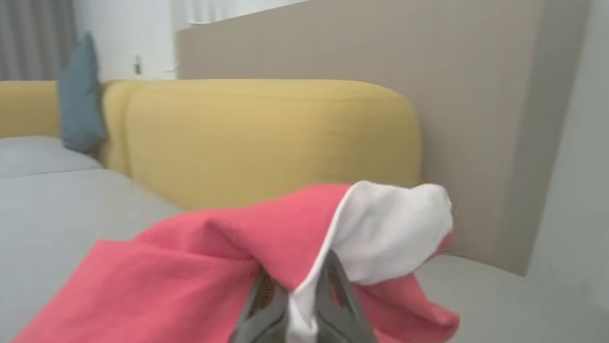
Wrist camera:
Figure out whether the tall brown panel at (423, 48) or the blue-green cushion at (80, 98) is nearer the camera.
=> tall brown panel
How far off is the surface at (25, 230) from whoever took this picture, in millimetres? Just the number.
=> 784
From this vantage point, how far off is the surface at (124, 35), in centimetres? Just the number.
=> 229.0
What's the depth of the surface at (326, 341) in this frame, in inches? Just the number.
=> 2.9
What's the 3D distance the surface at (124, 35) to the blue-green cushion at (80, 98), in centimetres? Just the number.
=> 81.7
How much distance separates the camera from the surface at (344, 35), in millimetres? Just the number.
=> 989
